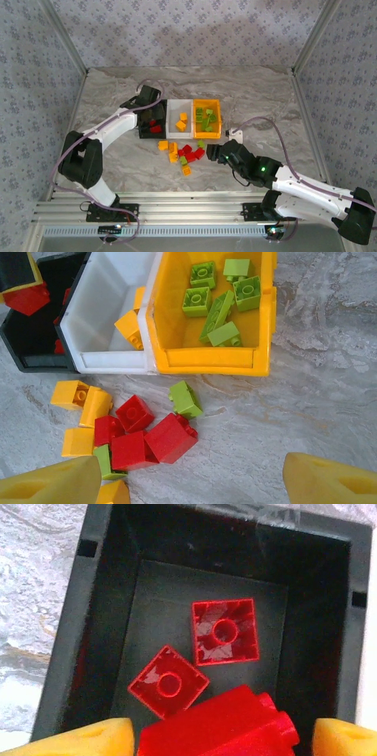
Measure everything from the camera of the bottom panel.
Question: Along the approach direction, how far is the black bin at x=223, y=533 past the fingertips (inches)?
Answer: 3.0

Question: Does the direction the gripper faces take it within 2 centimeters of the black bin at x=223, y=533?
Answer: No.

